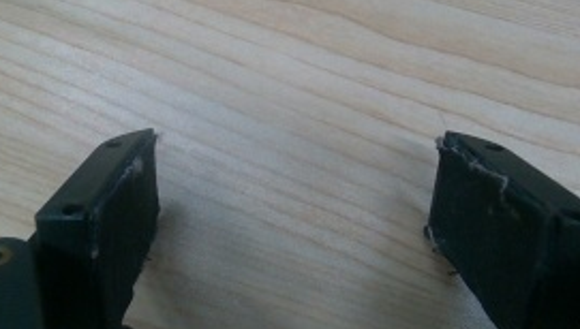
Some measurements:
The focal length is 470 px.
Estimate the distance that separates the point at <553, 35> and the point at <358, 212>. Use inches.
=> Around 3.3 in, point to point.
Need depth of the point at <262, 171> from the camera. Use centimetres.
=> Depth: 11.3 cm.
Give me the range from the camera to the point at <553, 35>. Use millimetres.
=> About 140 mm.
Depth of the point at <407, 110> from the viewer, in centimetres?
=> 12.4 cm from the camera.
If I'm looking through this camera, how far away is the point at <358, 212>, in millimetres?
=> Roughly 110 mm from the viewpoint.
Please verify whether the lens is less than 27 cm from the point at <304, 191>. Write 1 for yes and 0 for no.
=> 1
